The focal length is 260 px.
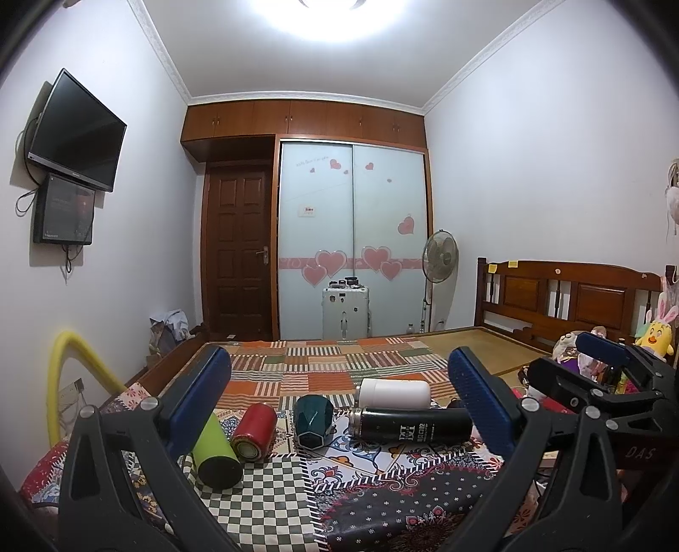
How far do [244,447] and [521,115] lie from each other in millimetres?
2040

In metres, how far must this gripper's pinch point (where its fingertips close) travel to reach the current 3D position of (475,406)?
0.07

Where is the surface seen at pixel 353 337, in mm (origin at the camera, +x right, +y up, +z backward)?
(109, -506, -2052)

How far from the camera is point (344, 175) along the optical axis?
2.37 meters

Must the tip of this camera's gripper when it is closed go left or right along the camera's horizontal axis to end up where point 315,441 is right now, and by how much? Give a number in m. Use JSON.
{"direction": "left", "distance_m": 0.038}

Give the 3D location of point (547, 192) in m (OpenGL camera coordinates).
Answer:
(1.198, 0.470, -1.094)

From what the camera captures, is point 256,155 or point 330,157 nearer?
point 330,157

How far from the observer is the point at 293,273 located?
234.6cm

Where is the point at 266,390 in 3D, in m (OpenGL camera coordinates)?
(-0.285, -0.451, -0.920)

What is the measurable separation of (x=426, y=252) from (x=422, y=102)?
1.72 m

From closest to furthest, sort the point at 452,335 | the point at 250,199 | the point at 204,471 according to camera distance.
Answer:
the point at 204,471
the point at 452,335
the point at 250,199

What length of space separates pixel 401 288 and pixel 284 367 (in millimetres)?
1628

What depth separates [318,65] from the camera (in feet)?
5.67

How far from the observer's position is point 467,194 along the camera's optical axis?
6.255ft

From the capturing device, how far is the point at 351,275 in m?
2.42

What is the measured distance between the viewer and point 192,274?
2.71m

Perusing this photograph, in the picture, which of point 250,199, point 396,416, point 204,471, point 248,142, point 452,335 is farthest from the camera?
point 250,199

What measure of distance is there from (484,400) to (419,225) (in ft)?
8.53

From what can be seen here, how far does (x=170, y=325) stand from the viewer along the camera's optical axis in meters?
1.68

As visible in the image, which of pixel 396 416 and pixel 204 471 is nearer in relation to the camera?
pixel 204 471

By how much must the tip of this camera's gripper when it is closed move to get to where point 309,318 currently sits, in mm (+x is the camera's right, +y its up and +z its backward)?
(-279, -372, -2255)

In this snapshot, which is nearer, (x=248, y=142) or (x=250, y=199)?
(x=248, y=142)

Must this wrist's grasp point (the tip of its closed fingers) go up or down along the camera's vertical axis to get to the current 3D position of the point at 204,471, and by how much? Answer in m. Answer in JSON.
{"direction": "down", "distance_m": 0.224}

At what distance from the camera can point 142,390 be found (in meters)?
0.60

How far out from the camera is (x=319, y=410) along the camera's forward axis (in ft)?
1.32

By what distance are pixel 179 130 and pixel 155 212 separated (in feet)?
3.04

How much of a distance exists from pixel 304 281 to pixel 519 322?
5.883ft
